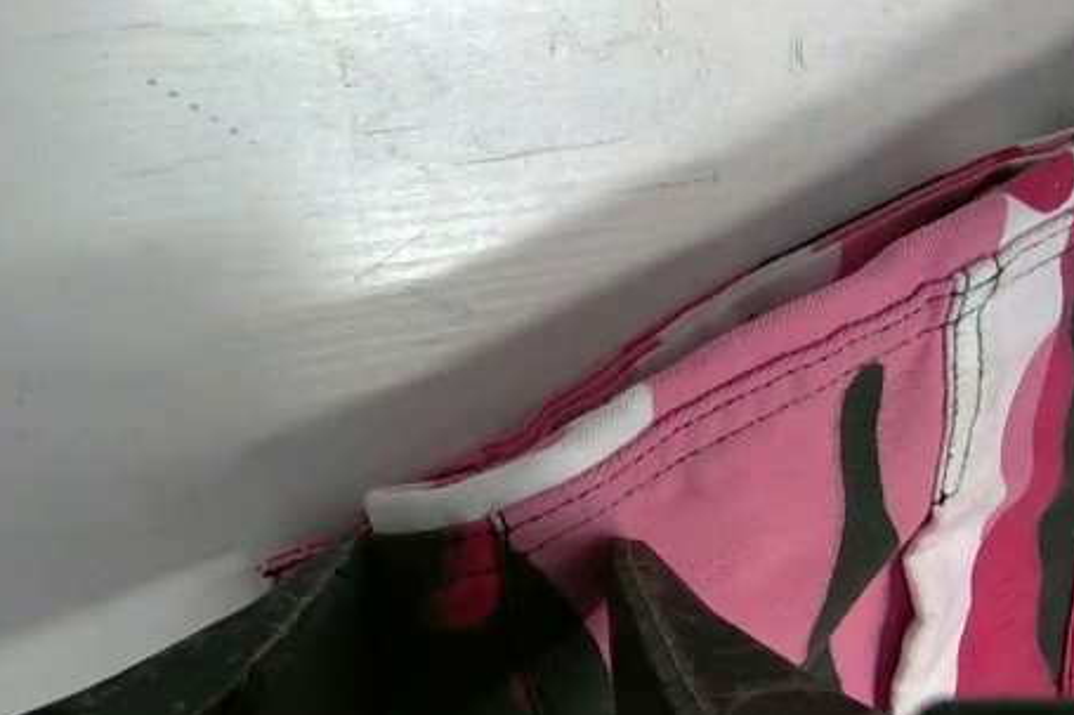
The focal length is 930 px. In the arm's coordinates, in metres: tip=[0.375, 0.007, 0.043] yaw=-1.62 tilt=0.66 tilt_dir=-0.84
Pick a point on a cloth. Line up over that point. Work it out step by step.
Cloth: at (971, 447)
Going straight down, the gripper lands at: (491, 559)
Gap right in the image ≈ 0.101 m
Gap up in the image ≈ 0.002 m
Image right, in the arm's axes = (cos(yaw), sin(yaw)) = (cos(-1.62), sin(-1.62)) = (-0.049, -0.999)
Image up, in the arm's axes = (-sin(yaw), cos(yaw)) = (0.999, -0.049)
Move = gap right × image right + gap up × image up = 0.101 × (-0.049, -0.999) + 0.002 × (0.999, -0.049) = (-0.003, -0.101) m
New position = tip + move = (0.375, 0.007) + (-0.003, -0.101) = (0.372, -0.094) m
Distance to move = √((-0.003)² + (-0.101)²) = 0.101 m
Lined up already (within 0.02 m)? 0.101 ≥ 0.02, so no
